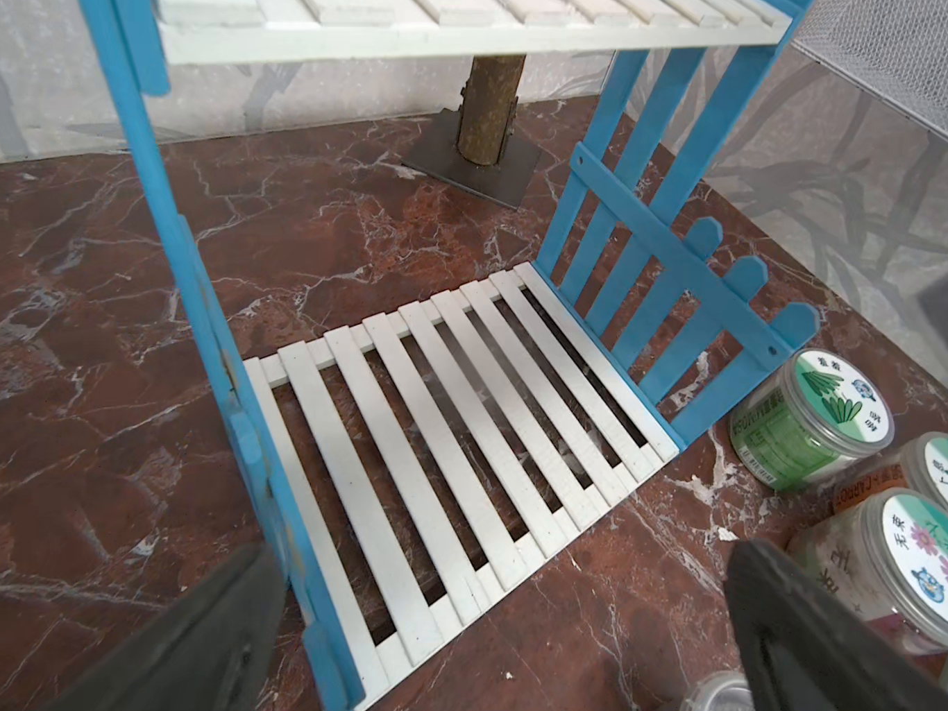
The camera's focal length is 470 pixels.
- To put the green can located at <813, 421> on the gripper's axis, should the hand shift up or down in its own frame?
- Down
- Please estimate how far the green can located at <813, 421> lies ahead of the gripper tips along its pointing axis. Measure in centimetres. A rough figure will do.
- 21 cm
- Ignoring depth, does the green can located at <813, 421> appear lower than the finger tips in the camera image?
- No
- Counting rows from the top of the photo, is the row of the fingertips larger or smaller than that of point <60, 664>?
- Smaller
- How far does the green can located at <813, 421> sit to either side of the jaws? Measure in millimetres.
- Right by 231 mm
